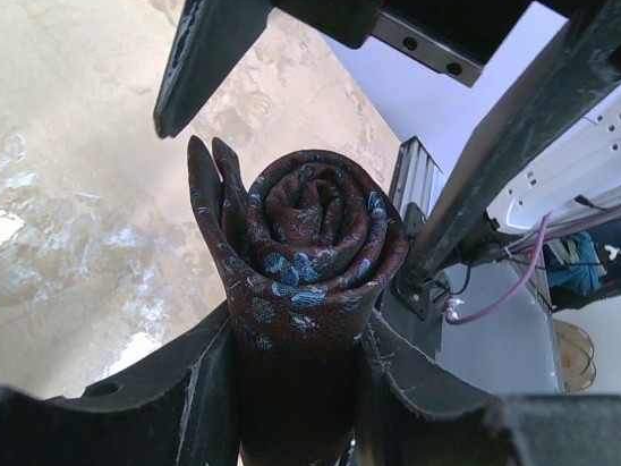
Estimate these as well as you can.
Query: How much further from the lens than the point at (312,215) is the point at (75,30) in meters?
Result: 0.251
Query: which one closer to camera, the point at (349,155) or the point at (119,407)?
Result: point at (119,407)
Query: Which is further off, the point at (593,121) or the point at (441,257)?
Result: point at (593,121)
Query: Let me know the depth of the point at (311,243). (in meters)
Result: 0.106
